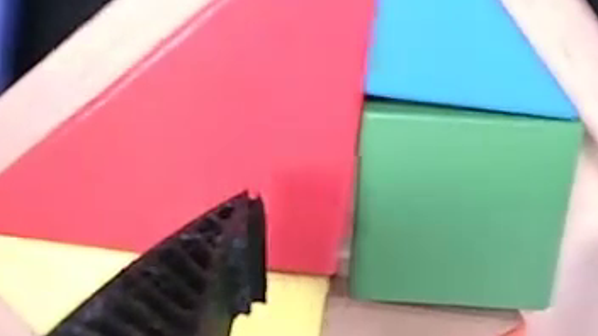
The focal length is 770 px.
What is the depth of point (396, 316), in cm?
14.7
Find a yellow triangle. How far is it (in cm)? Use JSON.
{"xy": [41, 277], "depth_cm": 14.2}
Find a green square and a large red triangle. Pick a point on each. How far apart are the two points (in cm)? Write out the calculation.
Green square: pixel (464, 192), depth ≈ 13.3 cm
Large red triangle: pixel (245, 102), depth ≈ 13.0 cm
Offset in the image plane ≈ 4.1 cm
Depth offset = 13.3 - 13.0 = 0.3 cm
Distance = √(offset in the image plane² + depth offset²) = √(4.1² + 0.3²) = 4.1 cm
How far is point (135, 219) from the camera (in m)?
0.138
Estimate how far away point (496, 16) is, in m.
0.123
